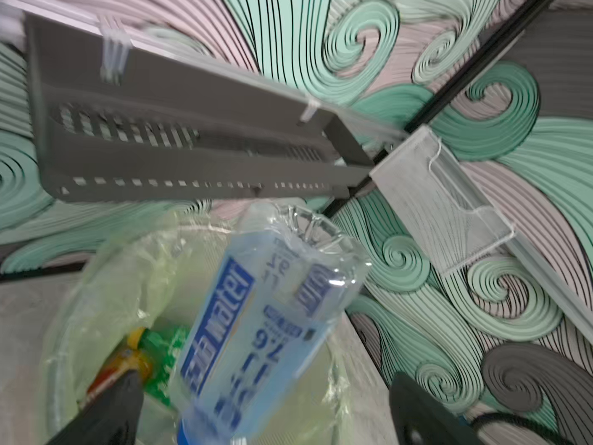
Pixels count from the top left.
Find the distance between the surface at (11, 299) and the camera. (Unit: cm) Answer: 38.1 centimetres
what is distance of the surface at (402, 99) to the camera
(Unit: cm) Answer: 63.3 centimetres
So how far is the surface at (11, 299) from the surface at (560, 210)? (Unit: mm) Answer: 961 millimetres
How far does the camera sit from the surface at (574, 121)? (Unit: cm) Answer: 57.7 centimetres
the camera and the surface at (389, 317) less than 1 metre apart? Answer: yes
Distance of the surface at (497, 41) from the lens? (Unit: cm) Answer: 61.5 centimetres
